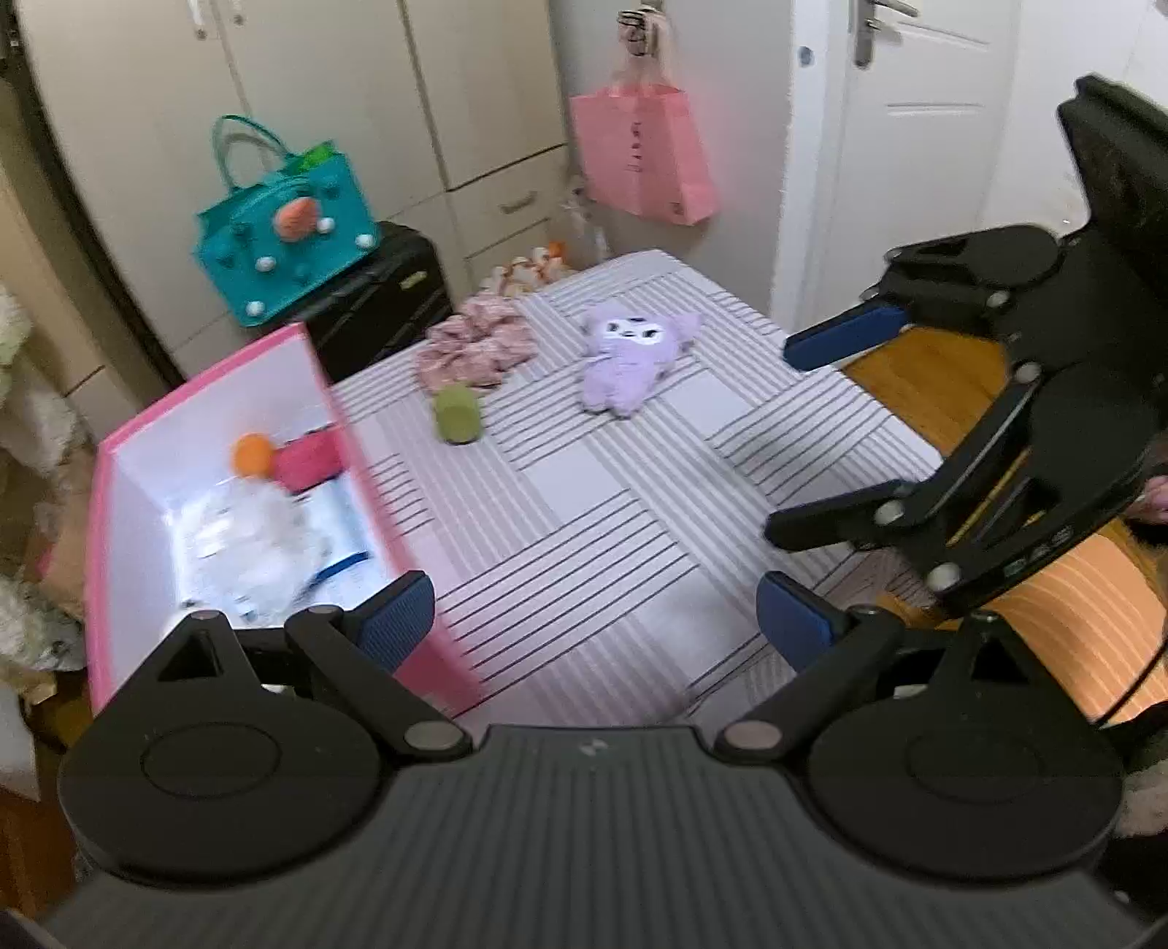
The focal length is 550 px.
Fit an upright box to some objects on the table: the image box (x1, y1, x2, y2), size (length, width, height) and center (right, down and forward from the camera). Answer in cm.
1. green cylinder: [433, 383, 483, 445]; [3.4, 3.2, 3.4]; [-9.4, -4.4, 41.1] cm
2. purple plush toy: [581, 301, 700, 418]; [14.3, 9.1, 3.6]; [4.6, -10.6, 44.0] cm

